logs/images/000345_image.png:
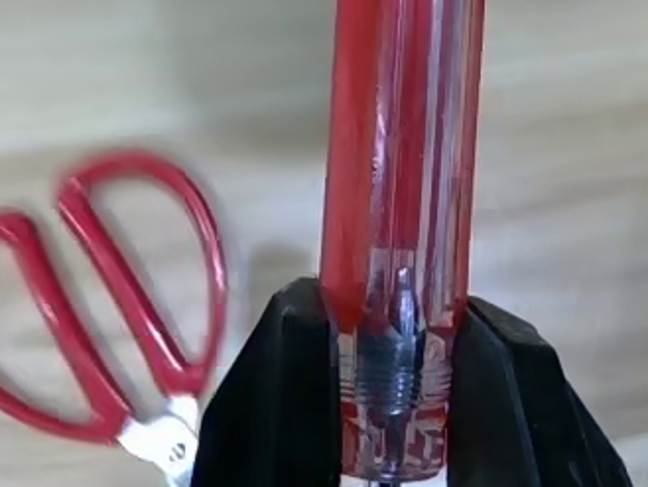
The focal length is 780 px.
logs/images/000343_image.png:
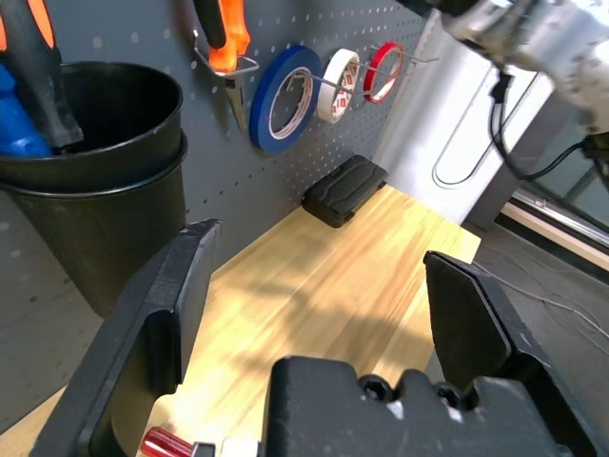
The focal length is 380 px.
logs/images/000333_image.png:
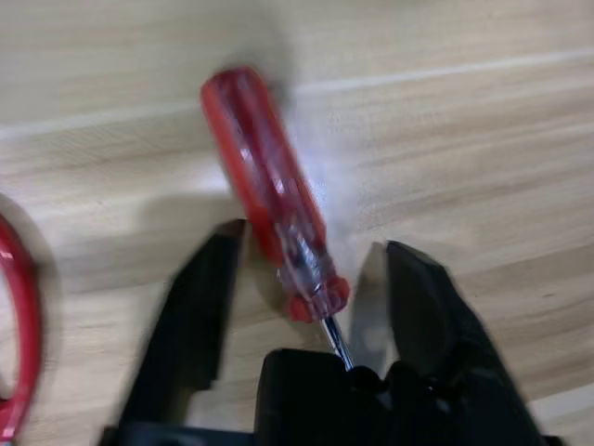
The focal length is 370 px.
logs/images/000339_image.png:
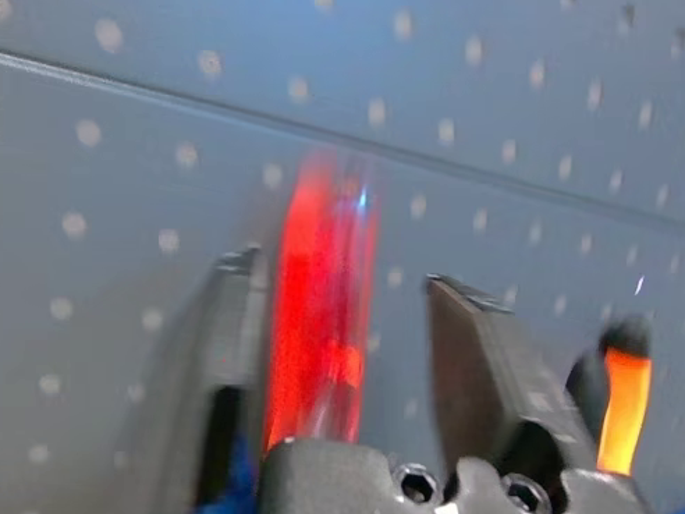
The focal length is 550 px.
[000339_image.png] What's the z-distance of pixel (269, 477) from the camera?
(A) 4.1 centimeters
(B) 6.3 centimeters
(B) 6.3 centimeters
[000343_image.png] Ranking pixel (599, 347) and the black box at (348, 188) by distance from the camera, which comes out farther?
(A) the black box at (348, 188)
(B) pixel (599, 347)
(B) pixel (599, 347)
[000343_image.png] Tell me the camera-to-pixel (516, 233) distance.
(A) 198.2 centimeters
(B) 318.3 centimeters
(A) 198.2 centimeters
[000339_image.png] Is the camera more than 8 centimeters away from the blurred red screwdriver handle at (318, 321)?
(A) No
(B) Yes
(B) Yes
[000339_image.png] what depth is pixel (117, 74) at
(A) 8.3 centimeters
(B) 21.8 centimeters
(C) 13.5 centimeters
(C) 13.5 centimeters
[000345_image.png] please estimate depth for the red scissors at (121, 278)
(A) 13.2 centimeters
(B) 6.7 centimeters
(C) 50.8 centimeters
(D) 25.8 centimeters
(D) 25.8 centimeters
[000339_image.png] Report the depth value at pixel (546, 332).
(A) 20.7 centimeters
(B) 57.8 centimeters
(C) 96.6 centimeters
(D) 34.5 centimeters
(A) 20.7 centimeters
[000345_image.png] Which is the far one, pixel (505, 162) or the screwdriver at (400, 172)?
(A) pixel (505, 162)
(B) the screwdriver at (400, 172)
(A) pixel (505, 162)
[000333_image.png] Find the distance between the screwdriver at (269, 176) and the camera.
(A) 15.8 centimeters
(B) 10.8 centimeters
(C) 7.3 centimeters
(B) 10.8 centimeters
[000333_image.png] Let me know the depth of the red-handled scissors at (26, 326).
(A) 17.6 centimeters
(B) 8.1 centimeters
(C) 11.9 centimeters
(C) 11.9 centimeters
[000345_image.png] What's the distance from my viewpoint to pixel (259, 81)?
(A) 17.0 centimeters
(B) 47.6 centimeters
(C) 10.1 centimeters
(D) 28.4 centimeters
(D) 28.4 centimeters
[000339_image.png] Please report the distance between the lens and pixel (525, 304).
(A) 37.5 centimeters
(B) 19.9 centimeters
(B) 19.9 centimeters
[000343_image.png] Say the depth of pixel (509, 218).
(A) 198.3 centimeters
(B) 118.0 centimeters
(A) 198.3 centimeters
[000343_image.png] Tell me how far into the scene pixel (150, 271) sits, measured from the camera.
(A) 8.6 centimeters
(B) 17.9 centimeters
(A) 8.6 centimeters
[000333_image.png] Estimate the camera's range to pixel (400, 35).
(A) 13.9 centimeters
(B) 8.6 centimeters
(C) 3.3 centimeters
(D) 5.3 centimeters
(A) 13.9 centimeters
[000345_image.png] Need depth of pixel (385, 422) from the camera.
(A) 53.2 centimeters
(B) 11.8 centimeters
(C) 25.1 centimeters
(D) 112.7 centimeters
(B) 11.8 centimeters
